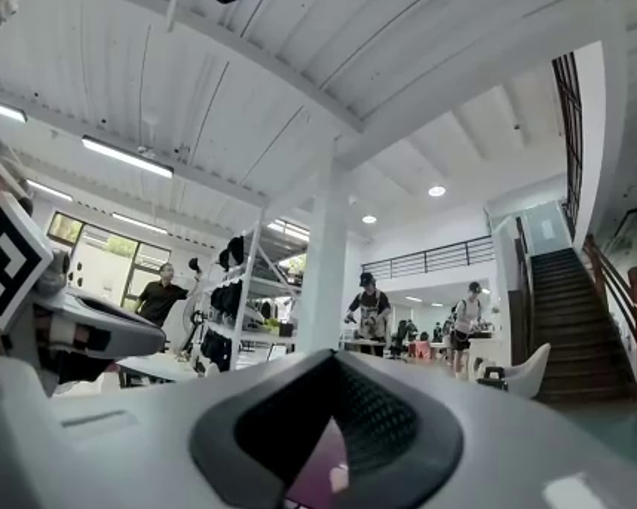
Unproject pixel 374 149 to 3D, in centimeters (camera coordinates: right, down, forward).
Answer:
(47.6, -90.8, 175.3)

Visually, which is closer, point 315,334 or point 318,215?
point 315,334

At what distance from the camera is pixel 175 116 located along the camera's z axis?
6.149ft

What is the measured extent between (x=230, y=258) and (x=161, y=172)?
1.326 meters

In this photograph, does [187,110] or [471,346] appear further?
[471,346]

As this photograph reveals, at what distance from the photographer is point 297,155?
2315mm

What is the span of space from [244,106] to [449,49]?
1.722 metres

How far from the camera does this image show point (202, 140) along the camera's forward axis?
2204mm

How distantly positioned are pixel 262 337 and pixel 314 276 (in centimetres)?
65.8

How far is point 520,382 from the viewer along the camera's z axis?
0.745 m

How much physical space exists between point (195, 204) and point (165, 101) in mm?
2226

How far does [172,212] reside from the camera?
4048 millimetres

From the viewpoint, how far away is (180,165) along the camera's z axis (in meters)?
2.576

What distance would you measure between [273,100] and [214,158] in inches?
47.64

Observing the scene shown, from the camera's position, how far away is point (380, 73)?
130.5 centimetres

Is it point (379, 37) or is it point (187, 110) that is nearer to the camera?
point (379, 37)

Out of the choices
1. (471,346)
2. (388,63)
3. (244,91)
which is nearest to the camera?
(388,63)

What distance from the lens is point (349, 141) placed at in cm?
183.8

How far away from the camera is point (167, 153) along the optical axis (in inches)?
95.99

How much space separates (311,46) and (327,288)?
1.745 meters

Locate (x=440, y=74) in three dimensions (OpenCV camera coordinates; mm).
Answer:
(811, -1227, 1117)

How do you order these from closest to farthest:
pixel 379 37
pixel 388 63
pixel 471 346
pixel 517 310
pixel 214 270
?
pixel 379 37 < pixel 388 63 < pixel 517 310 < pixel 471 346 < pixel 214 270

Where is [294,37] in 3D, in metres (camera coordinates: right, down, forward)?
(-0.196, -1.460, 1.132)
